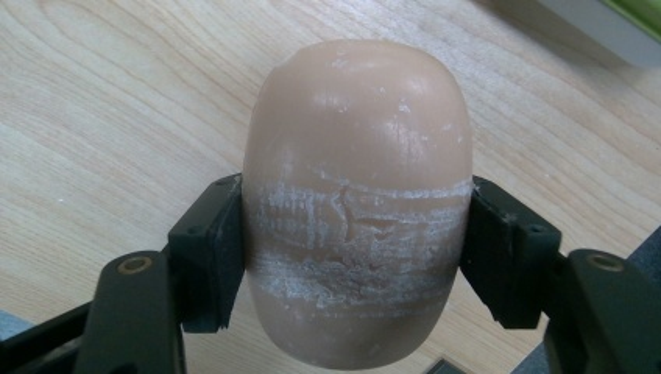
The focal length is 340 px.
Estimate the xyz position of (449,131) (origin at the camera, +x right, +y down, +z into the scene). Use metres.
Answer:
(0.026, -0.012, 0.074)

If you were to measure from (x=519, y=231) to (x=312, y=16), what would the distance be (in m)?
0.098

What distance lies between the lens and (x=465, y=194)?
8.2 centimetres

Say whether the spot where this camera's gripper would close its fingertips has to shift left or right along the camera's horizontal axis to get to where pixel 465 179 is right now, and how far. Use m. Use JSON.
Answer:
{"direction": "right", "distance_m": 0.023}

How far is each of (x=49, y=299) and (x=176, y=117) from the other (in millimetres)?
104

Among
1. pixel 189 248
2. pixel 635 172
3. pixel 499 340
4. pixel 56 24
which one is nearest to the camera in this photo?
pixel 189 248

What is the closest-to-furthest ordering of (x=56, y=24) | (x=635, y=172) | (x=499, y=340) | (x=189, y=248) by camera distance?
(x=189, y=248)
(x=56, y=24)
(x=635, y=172)
(x=499, y=340)

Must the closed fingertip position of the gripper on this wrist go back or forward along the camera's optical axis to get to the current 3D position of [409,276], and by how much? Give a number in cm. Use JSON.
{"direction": "back", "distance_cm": 3.4}

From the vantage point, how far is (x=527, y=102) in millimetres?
133

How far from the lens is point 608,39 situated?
123 mm

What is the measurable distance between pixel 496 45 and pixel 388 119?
86 mm

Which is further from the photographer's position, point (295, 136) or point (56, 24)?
point (56, 24)

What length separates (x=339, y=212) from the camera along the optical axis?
2.87 inches

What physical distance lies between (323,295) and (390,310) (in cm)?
1.6

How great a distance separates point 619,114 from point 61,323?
0.191 metres

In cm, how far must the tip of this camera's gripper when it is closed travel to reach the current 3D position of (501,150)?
7.0

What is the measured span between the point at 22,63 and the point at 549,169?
207mm

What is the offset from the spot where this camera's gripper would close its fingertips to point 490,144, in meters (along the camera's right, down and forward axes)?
(0.057, -0.024, 0.026)

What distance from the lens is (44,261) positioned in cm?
14.4

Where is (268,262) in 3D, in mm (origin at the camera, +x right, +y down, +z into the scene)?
(-15, 18, 81)

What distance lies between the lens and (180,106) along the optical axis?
0.419ft

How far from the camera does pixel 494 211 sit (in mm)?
78

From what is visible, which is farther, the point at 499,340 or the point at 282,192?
the point at 499,340

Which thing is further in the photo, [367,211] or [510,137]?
[510,137]

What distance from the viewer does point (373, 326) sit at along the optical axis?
0.265 ft

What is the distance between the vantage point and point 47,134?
129mm

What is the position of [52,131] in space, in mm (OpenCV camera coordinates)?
(-106, -21, 128)
